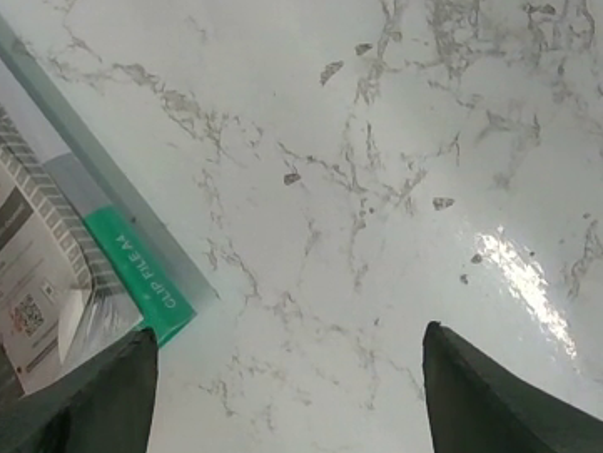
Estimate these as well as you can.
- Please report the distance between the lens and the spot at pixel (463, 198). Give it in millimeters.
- Approx. 336 millimeters.
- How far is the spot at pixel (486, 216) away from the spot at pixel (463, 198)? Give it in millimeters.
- Approx. 15 millimeters.
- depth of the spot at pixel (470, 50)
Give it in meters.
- Approx. 0.326 meters.
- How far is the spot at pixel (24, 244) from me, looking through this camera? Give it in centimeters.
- Approx. 38.3 centimeters.
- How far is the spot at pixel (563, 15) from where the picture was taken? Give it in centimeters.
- Approx. 30.7 centimeters.
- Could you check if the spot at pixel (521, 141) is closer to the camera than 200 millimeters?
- Nope.
